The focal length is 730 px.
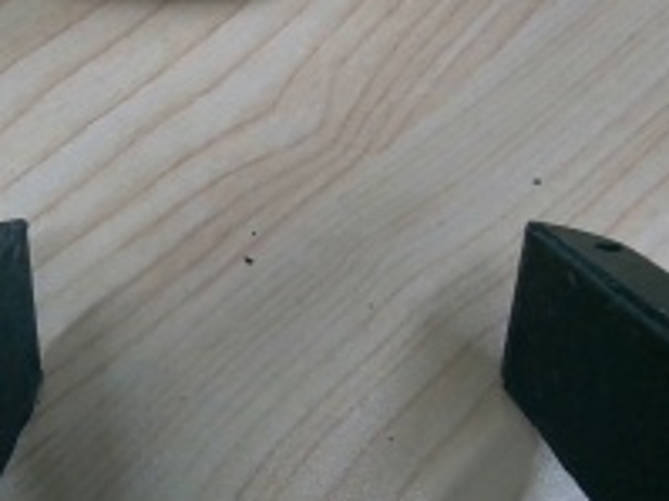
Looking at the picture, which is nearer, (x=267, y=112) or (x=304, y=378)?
(x=304, y=378)

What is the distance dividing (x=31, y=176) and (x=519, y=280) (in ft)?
0.249

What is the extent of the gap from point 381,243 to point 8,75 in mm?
71

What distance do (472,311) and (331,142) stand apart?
0.036 metres

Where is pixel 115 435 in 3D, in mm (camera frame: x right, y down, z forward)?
(-30, 26, 97)

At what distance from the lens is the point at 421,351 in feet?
0.361

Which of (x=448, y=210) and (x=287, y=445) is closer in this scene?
(x=287, y=445)

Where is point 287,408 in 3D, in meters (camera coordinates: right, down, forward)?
(-0.007, 0.022, 0.103)

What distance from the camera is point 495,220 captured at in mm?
123

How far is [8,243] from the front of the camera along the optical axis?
83 millimetres

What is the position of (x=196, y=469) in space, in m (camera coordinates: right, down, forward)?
(-0.019, 0.030, 0.097)

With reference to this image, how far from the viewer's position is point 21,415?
9.1cm

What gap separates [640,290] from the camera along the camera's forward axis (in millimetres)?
80

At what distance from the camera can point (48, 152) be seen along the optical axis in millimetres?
117

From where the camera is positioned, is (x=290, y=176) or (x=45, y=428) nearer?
(x=45, y=428)

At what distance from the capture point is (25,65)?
124 mm

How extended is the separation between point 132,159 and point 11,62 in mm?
31

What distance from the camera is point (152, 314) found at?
10.6 cm

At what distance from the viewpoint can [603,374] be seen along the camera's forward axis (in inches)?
3.24

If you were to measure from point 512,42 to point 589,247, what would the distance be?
6.3cm
